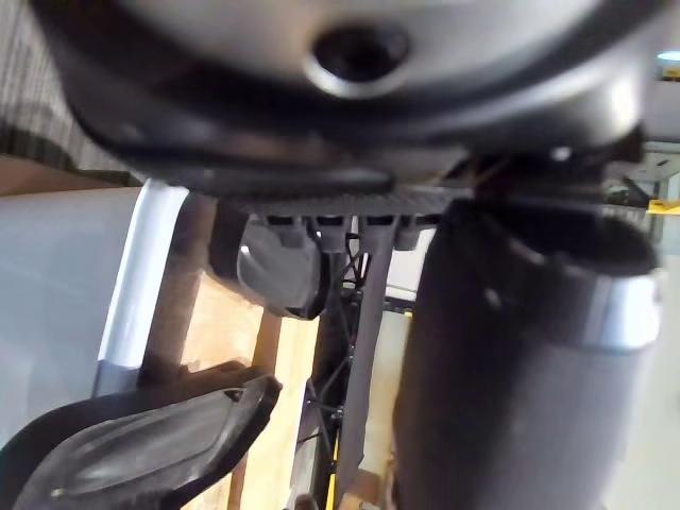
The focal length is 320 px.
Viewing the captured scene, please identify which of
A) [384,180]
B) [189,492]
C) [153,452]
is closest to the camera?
[384,180]

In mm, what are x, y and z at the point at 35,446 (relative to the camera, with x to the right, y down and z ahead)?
(-184, 99, 177)

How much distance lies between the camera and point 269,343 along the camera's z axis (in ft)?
1.568

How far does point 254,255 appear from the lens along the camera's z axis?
35.6cm

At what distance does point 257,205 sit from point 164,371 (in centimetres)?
30.4

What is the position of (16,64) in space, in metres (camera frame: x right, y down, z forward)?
(-0.617, -0.383, 0.545)

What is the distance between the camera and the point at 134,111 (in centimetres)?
4.5

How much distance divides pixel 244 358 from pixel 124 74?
16.46 inches

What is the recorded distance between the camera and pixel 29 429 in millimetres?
183

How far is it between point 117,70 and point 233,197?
27 mm

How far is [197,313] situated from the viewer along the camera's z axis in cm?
32.2

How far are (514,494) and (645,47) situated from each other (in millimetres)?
68

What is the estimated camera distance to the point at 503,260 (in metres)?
0.046

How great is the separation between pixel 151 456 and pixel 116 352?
0.092 metres

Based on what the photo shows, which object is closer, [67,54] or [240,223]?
[67,54]

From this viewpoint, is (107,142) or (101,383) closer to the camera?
(107,142)

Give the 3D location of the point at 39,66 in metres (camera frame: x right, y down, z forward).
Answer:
(-0.606, -0.401, 0.583)

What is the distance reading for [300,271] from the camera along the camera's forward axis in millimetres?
478

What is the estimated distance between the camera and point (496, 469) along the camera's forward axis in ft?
0.173

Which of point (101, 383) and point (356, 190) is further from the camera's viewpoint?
point (101, 383)

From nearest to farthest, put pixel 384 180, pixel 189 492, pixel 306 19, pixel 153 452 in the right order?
pixel 306 19, pixel 384 180, pixel 153 452, pixel 189 492

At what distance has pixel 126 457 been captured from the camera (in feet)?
0.747
